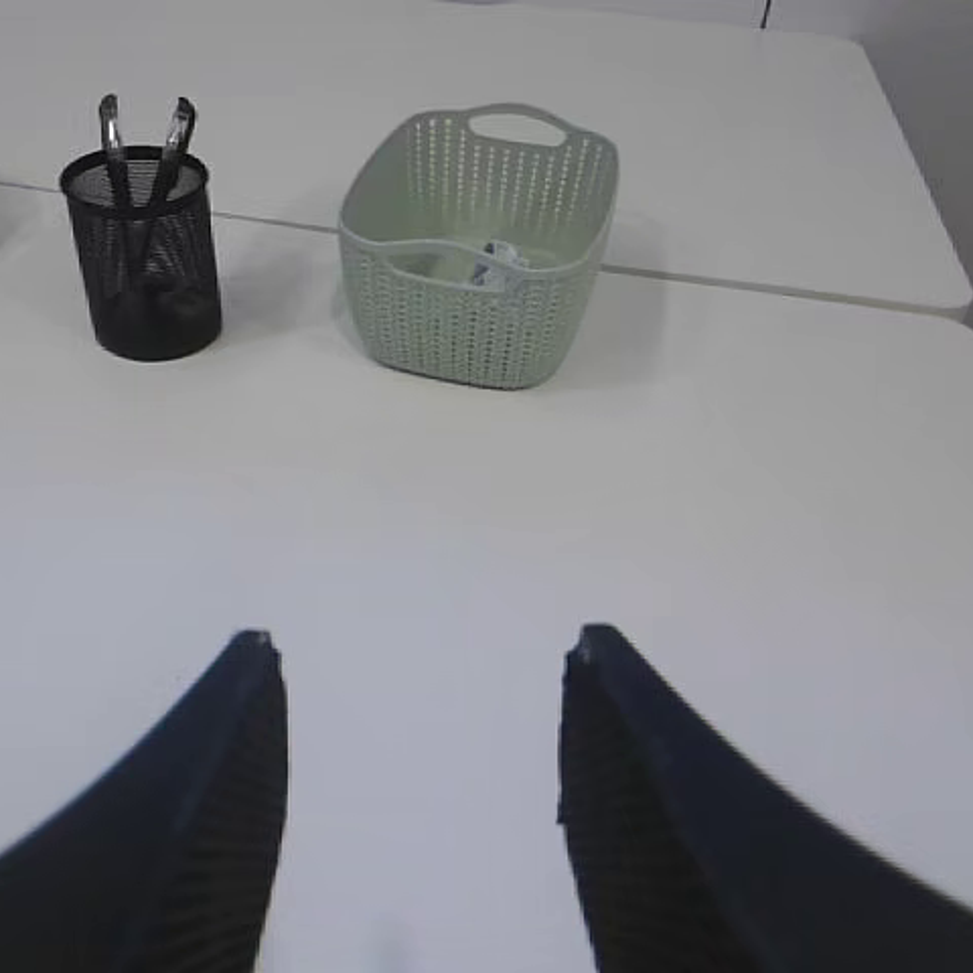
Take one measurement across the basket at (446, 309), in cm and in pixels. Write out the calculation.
True span: about 15.9 cm
Edge pixels: (344, 210), (596, 268)
Span in the image = sqrt((596 - 344)^2 + (268 - 210)^2) = 259 px
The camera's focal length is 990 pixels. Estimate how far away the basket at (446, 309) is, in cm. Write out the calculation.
Depth = focal length * true span / span in the image = 990 * 15.9 / 259 = 60.8 cm
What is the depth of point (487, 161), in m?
0.738
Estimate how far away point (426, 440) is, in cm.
56.3
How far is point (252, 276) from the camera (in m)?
0.688
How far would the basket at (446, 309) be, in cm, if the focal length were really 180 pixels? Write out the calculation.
Depth = focal length * true span / span in the image = 180 * 15.9 / 259 = 11.1 cm
